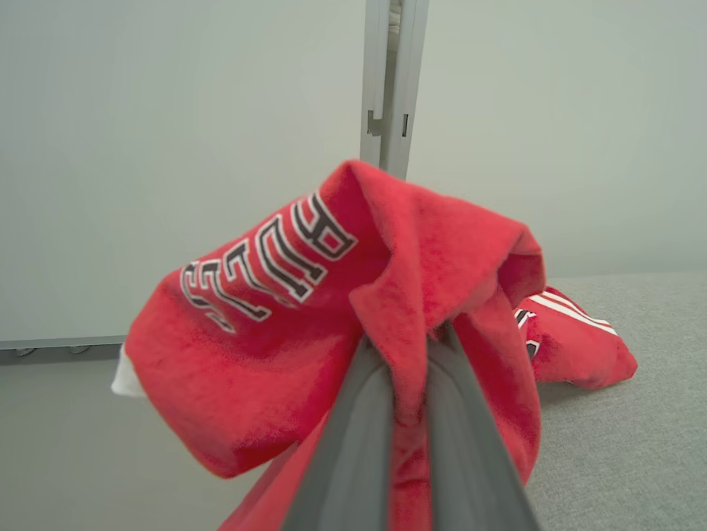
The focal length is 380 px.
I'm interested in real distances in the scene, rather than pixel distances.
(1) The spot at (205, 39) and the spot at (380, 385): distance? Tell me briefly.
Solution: Best guess: 57.7 cm.
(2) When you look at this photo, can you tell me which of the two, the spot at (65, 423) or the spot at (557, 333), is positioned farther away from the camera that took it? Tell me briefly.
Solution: The spot at (65, 423) is further.
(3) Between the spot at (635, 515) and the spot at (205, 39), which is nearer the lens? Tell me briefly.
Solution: It looks like the spot at (635, 515) is nearer.
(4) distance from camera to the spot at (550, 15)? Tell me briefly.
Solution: Somewhere near 51.5 cm.
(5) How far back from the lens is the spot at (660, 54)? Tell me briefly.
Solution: It's 55.0 cm away.
